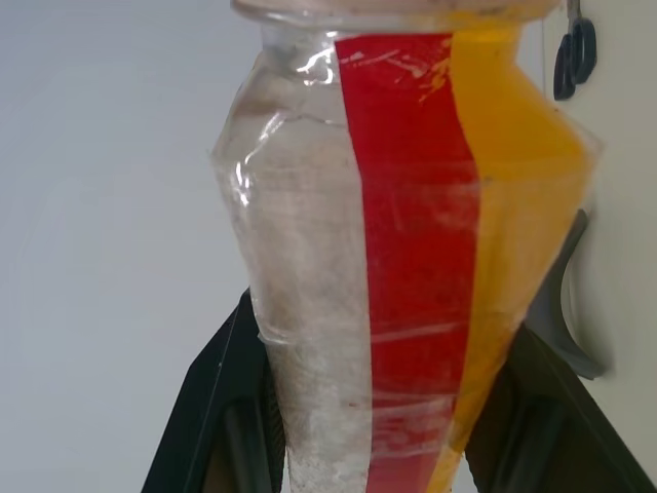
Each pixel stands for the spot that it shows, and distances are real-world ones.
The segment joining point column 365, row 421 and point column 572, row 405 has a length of 32 mm.
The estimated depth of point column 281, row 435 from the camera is 72 mm.
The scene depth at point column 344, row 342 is 61 mm.
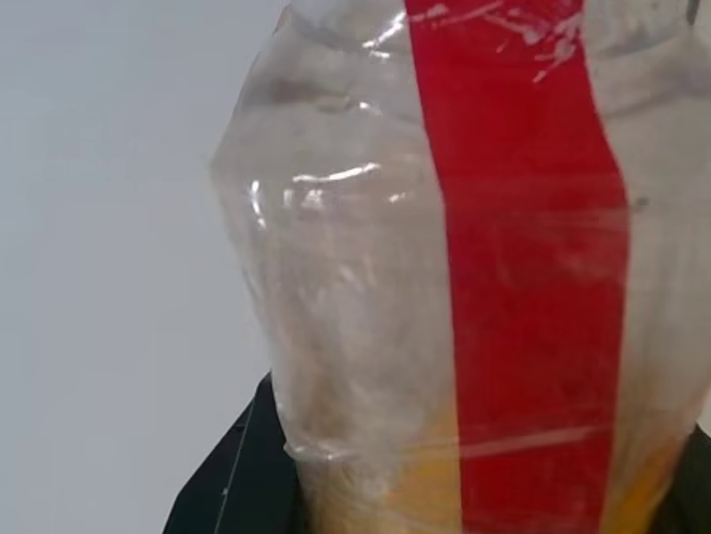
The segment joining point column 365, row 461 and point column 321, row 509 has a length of 11 mm.
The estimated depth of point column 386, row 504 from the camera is 59 mm.
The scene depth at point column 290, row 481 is 64 mm.
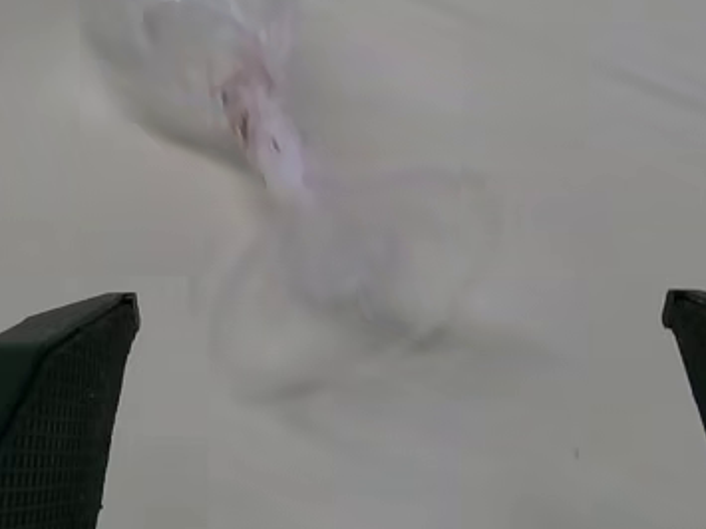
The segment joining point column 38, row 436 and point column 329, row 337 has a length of 132 mm.
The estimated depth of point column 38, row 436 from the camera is 71 mm.
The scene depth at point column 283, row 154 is 231 mm.
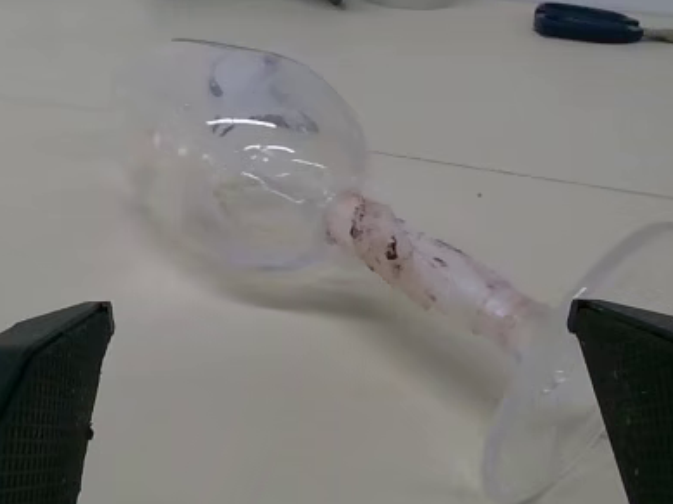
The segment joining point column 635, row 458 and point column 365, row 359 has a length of 121 mm.
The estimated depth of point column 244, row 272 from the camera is 236 mm.
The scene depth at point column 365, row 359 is 206 mm.
